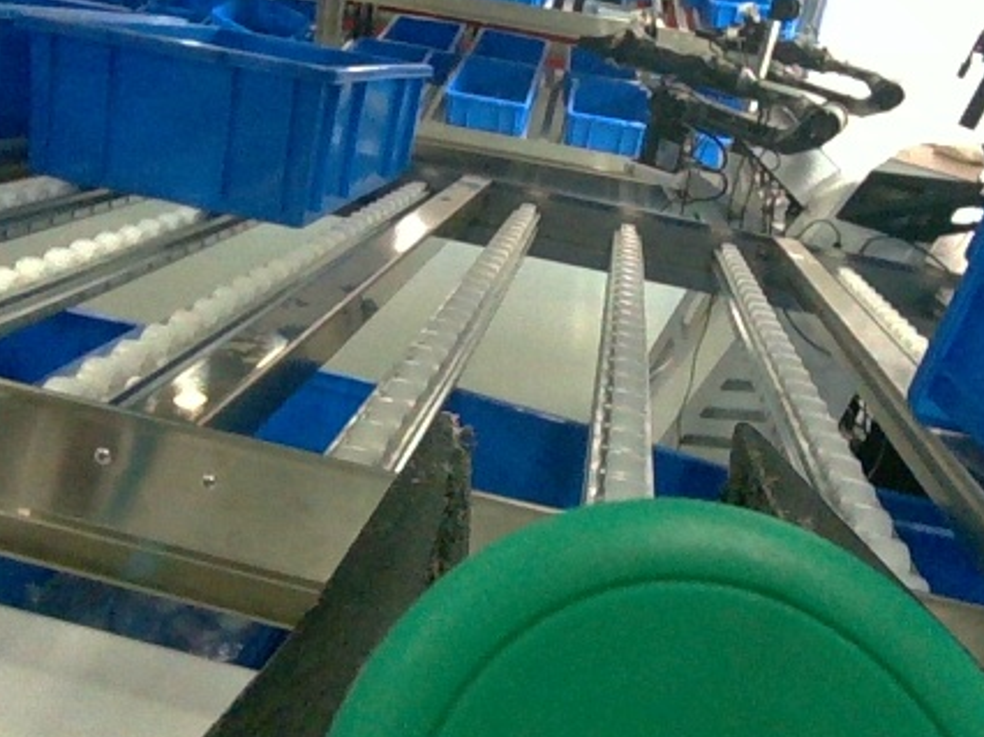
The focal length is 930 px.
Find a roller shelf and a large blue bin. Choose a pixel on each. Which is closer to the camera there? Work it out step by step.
Roller shelf: pixel (446, 336), depth ≈ 71.1 cm
Large blue bin: pixel (215, 116), depth ≈ 90.0 cm
Depths: 71.1 < 90.0
Closer: roller shelf
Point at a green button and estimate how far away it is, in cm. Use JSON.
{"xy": [675, 648], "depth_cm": 6.1}
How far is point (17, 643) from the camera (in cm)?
51.2
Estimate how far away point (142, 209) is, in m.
0.89
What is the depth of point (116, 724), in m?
0.48
